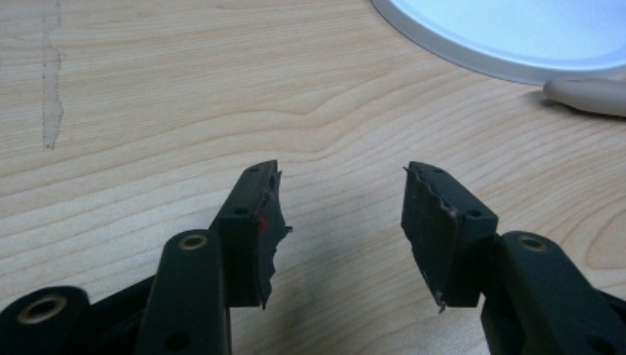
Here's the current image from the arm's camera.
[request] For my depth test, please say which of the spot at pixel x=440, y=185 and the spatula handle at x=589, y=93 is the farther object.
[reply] the spatula handle at x=589, y=93
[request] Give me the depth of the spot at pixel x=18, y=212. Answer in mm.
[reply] 134 millimeters
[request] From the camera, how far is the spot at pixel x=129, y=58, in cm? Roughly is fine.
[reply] 19 centimeters
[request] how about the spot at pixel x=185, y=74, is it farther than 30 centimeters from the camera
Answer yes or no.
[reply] no
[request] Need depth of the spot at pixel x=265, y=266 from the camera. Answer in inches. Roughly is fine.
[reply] 3 inches
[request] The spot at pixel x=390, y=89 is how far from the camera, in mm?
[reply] 185 millimeters
